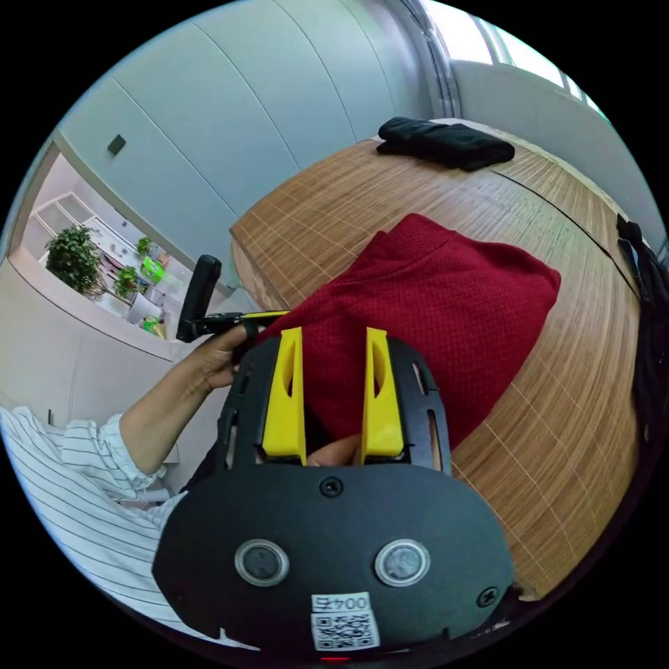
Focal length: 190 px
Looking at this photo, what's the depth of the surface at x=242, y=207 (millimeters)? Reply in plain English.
The surface at x=242, y=207 has a depth from the camera of 1205mm.
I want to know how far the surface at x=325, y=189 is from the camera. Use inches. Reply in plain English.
Seen from the camera, the surface at x=325, y=189 lies at a depth of 23.1in.
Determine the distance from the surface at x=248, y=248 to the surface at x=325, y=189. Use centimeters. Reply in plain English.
The 3D distance between the surface at x=248, y=248 and the surface at x=325, y=189 comes to 35.3cm.
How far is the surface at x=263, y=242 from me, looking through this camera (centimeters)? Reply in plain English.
The surface at x=263, y=242 sits 56.7cm from the camera.
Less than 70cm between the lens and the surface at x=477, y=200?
Yep
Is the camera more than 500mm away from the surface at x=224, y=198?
Yep
